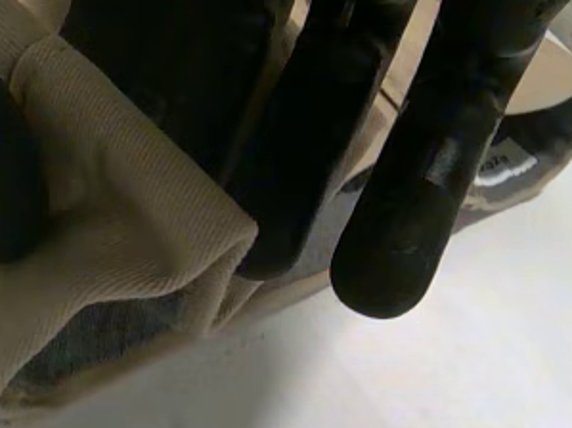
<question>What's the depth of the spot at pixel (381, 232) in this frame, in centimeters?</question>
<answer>12 cm.</answer>
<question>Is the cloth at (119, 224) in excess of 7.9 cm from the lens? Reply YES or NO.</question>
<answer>YES.</answer>
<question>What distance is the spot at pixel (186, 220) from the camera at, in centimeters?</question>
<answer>10 cm.</answer>
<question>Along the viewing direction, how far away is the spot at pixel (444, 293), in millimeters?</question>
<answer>245 mm.</answer>
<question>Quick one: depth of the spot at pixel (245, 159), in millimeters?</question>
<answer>126 mm.</answer>
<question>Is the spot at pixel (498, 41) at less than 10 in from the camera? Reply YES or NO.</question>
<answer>YES.</answer>
